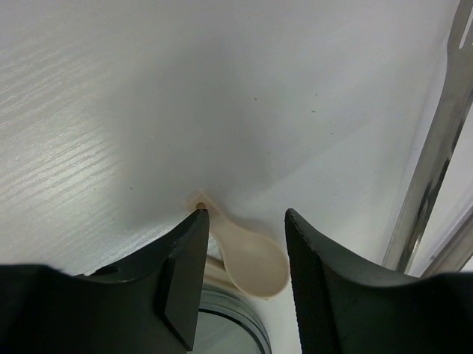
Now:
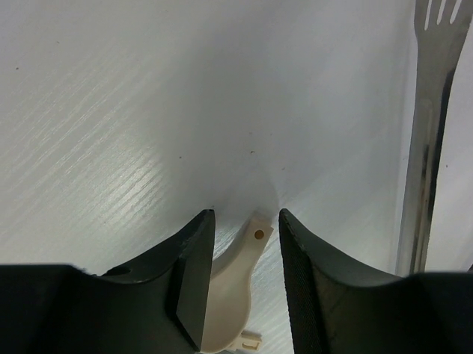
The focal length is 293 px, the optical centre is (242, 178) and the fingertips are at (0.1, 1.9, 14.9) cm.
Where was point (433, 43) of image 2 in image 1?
[465, 60]
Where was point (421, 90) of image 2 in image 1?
[448, 93]
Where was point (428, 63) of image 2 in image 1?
[458, 73]
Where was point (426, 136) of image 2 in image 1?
[446, 130]
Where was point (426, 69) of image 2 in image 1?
[456, 78]
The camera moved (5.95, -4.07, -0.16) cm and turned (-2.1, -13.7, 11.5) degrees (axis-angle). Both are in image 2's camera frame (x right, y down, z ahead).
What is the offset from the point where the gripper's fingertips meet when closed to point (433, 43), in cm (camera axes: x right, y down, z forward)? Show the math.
Same point in image 1: (465, 60)
Lens distortion: small
Without the rotation = (465, 60) rotated by (2.1, 13.7, -11.5) degrees = (569, -47)
Disparity in x = 569 - 433 = 136 px
Pixels from centre = 569 - 242 = 327 px
Depth = (focal length * move right - pixels from centre * move ahead) / disparity = (293 * 5.95 - 327 * (-0.16)) / 136 = (1743.35 - (-52.32)) / 136 = 1795.67 / 136 = 13.2 cm
Right of the camera ≈ 8.7 cm
Down from the camera ≈ -6.2 cm
From the fingertips = (right, down, depth) - fingertips = (8.7, -6.2, 13.2) - (0.1, 1.9, 14.9) = (8.6, -8.1, -1.7) cm
Would closing now pinch that exact spot? no
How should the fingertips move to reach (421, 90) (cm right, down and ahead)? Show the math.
Same point in image 1: (448, 93)
Lens distortion: small
Without the rotation = (448, 93) rotated by (2.1, 13.7, -11.5) degrees = (551, 2)
Disparity in x = 551 - 421 = 130 px
Pixels from centre = 551 - 242 = 309 px
Depth = (focal length * move right - pixels from centre * move ahead) / disparity = (293 * 5.95 - 309 * (-0.16)) / 130 = (1743.35 - (-49.44)) / 130 = 1792.79 / 130 = 13.8 cm
Right of the camera = (x - centre x) * depth / focal length = (421 - 242) * 13.8 / 293 = 8.4 cm
Down from the camera = (y - centre y) * depth / focal length = (90 - 178) * 13.8 / 293 = -4.1 cm
From the fingertips = (right, down, depth) - fingertips = (8.4, -4.1, 13.8) - (0.1, 1.9, 14.9) = (8.3, -6.0, -1.1) cm
Would closing now pinch that exact spot? no
